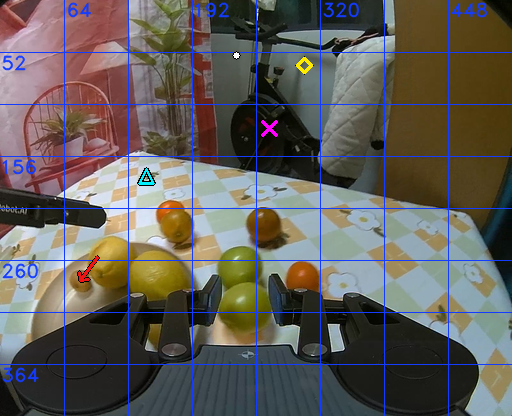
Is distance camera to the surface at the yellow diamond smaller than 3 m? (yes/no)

Yes.

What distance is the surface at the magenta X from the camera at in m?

1.166

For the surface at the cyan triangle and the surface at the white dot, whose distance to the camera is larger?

surface at the white dot

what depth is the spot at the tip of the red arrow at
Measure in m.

0.220

